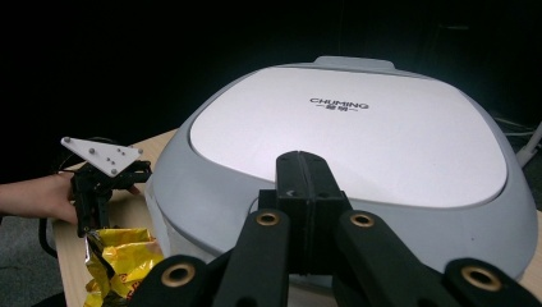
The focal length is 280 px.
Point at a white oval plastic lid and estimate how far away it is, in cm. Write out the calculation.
Pixel: (402, 137)
Edges: (195, 120), (499, 150)
Apparent size = √((499 - 195)² + (150 - 120)²) = 305 px
Real size ≈ 15.9 cm
Distance from the camera = focal length · real size / apparent size = 280 · 15.9 / 305 = 14.6 cm
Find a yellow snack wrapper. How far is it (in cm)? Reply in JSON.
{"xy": [124, 255], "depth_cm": 29.5}
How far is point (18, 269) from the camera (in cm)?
119.1
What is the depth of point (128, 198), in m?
0.461
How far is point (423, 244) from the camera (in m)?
0.095
